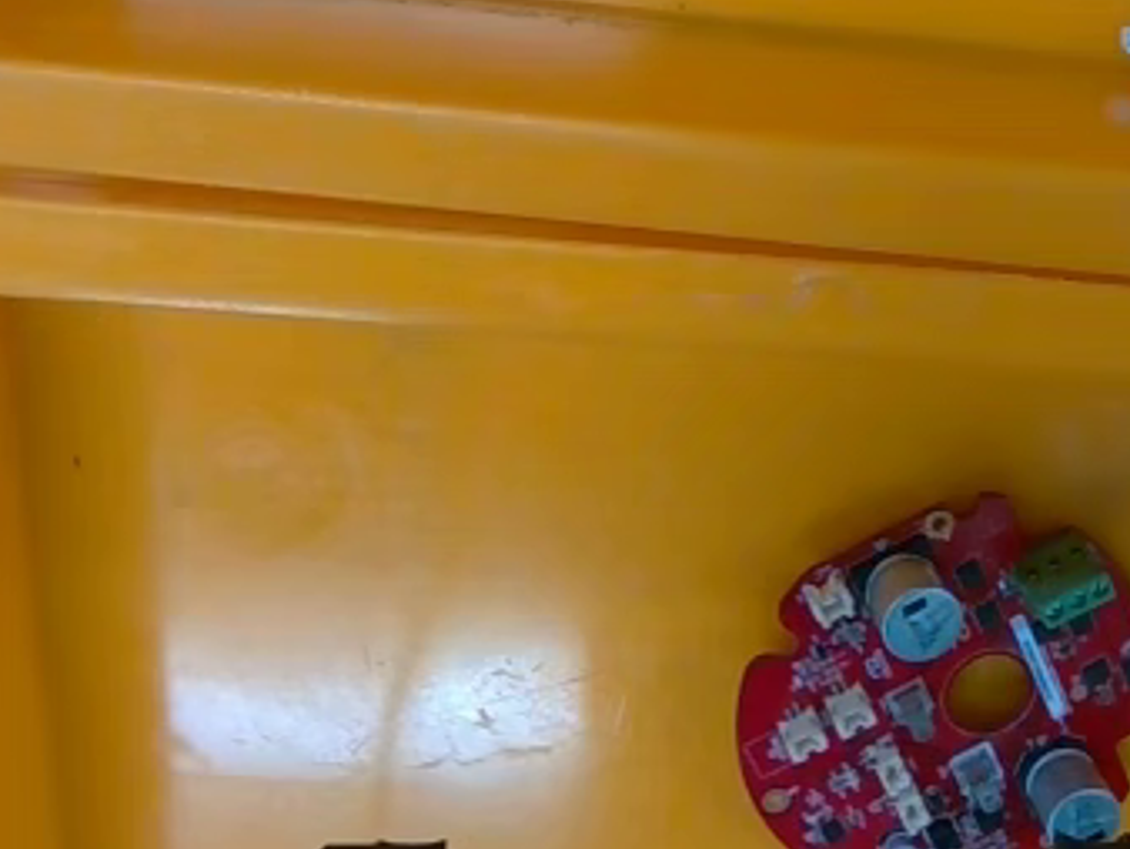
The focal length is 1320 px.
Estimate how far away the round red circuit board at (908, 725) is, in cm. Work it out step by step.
Actual size ≈ 9.0 cm
Endpoints: (774, 828), (1115, 569)
Size in the image = √((1115 - 774)² + (828 - 569)²) = 428 px
Depth = focal length × actual size / size in the image = 1320 × 9.0 / 428 = 27.8 cm
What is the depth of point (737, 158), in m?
0.181
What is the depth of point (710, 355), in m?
0.256
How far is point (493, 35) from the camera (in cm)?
21.7
